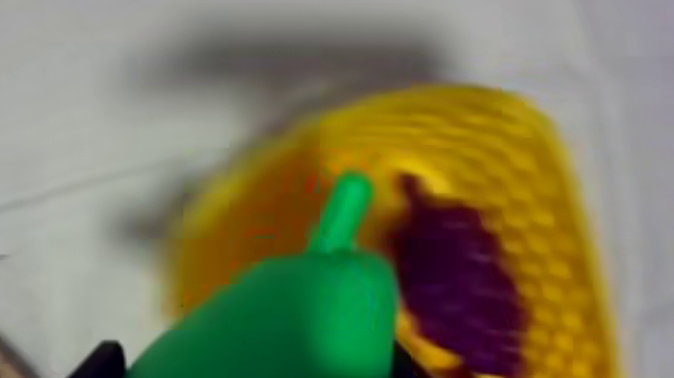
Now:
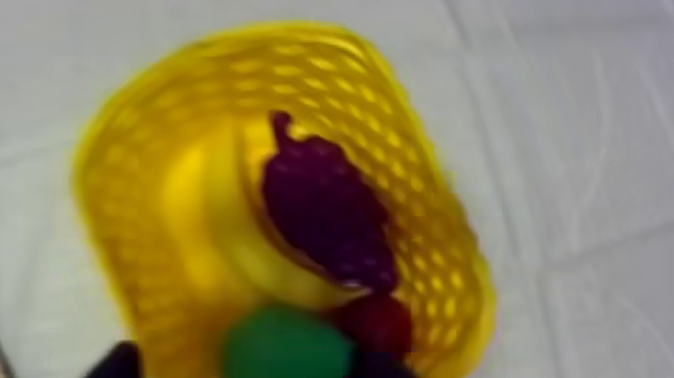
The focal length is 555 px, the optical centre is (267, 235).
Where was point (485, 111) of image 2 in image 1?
[612, 145]
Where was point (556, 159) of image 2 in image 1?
[673, 202]
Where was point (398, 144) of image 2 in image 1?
[553, 227]
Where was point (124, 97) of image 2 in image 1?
[233, 185]
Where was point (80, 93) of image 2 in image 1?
[133, 104]
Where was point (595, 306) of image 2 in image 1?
out of view
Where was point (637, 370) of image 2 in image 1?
out of view
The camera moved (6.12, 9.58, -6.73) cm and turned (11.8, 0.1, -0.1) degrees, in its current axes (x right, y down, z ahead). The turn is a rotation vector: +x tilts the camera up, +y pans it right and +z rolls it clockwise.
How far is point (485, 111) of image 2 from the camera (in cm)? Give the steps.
Same point in image 1: (612, 145)
Lens distortion: too large to triangulate
Depth ≈ 37.4 cm
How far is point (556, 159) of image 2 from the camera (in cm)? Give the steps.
Same point in image 1: (673, 202)
Lens distortion: too large to triangulate
Depth ≈ 36.7 cm
